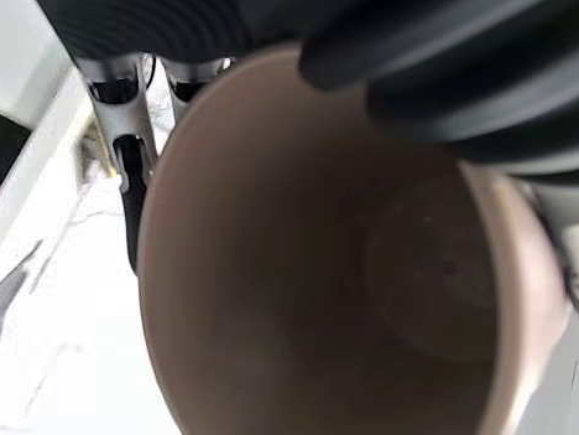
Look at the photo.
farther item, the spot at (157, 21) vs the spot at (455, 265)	The spot at (455, 265).
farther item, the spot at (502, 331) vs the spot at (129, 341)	The spot at (129, 341).
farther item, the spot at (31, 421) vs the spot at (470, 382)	The spot at (31, 421).
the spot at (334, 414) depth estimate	0.11 meters.
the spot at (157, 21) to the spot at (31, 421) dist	1.23 meters.
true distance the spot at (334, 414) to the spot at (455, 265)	0.06 meters.
